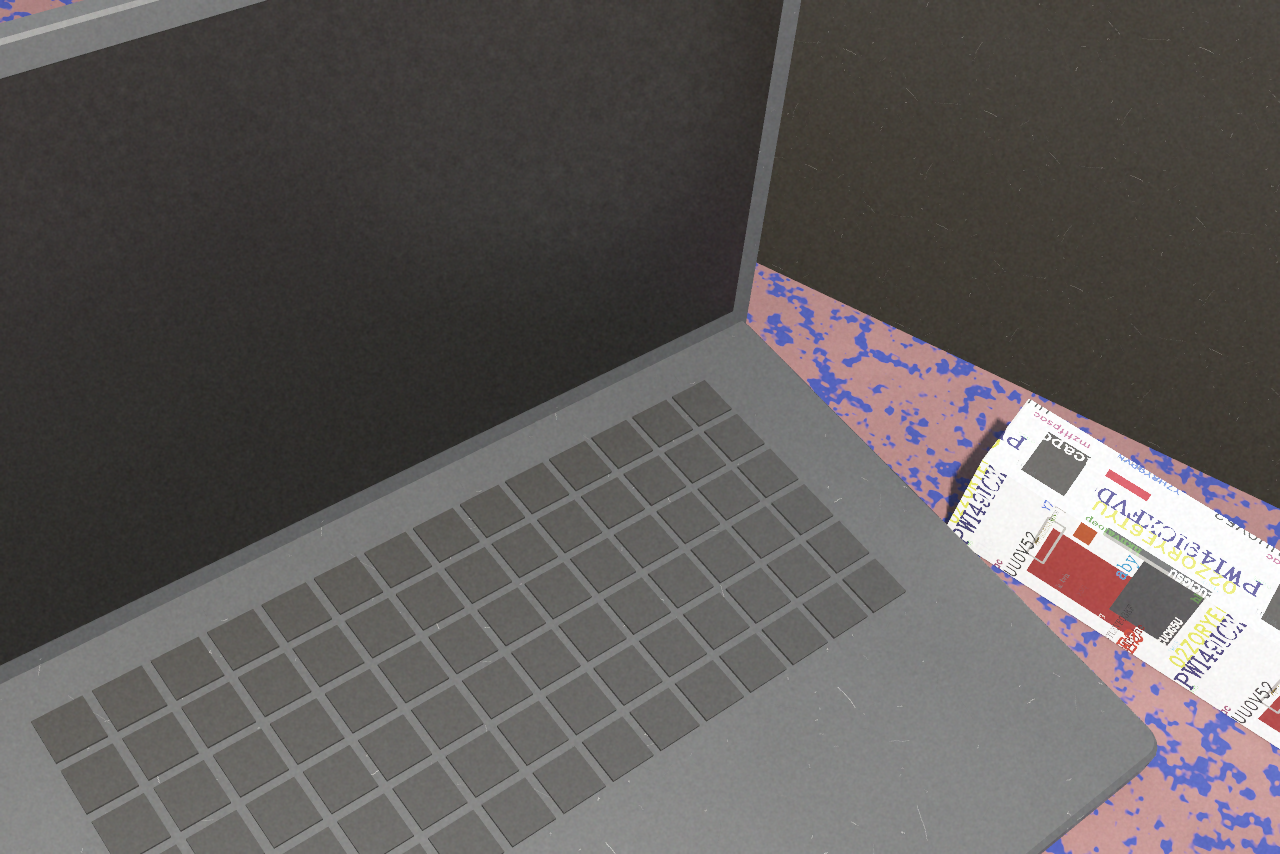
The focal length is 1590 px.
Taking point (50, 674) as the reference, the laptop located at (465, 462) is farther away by 7.7 cm.
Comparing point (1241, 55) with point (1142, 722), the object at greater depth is point (1241, 55).
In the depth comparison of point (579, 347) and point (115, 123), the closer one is point (115, 123).
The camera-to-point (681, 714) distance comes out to 50.4 cm.
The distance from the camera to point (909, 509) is 57.5 cm.
